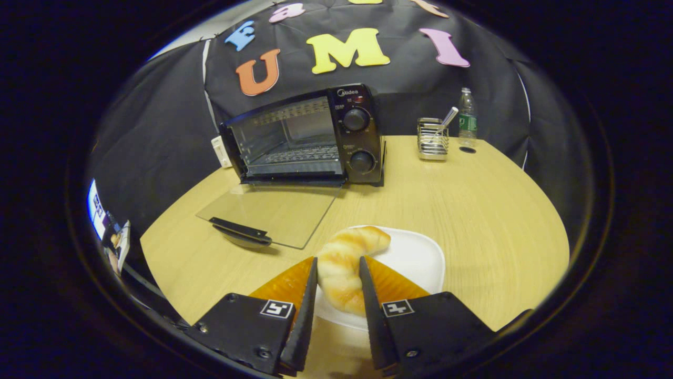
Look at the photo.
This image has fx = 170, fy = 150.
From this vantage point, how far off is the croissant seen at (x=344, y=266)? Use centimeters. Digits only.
11.8

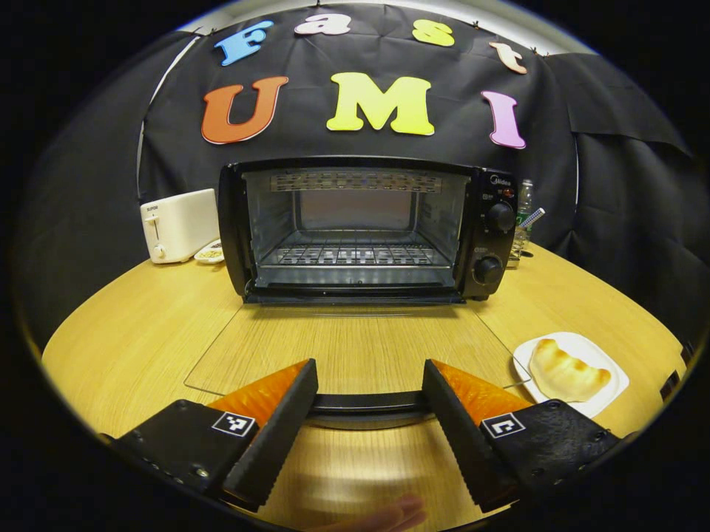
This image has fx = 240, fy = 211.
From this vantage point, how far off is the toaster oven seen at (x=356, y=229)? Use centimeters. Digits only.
42.9

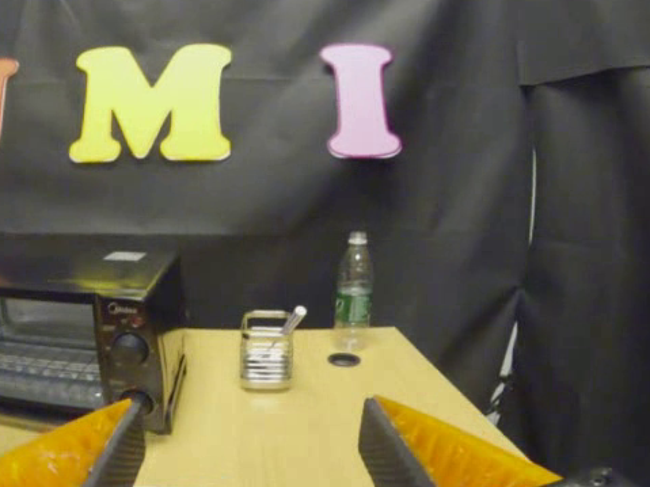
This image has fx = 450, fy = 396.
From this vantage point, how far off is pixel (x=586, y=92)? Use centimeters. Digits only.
74.7

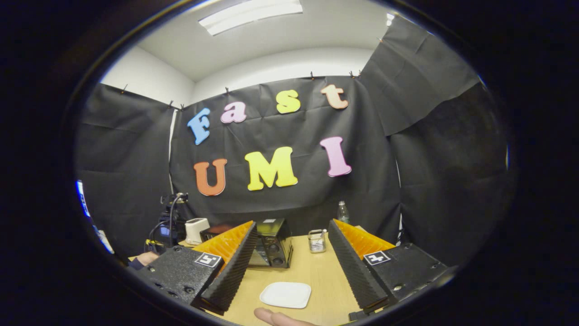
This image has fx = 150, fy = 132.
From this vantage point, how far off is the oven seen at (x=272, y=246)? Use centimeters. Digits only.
39.5

